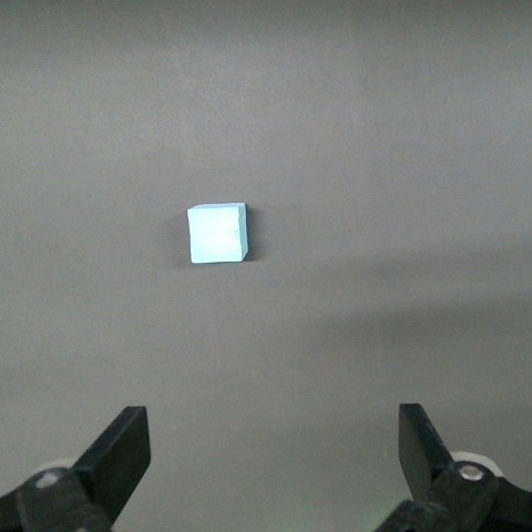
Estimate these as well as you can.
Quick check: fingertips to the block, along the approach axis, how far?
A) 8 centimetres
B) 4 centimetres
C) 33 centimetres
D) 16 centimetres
C
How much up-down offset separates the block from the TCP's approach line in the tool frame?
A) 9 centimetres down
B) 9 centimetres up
B
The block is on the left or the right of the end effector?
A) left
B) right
A
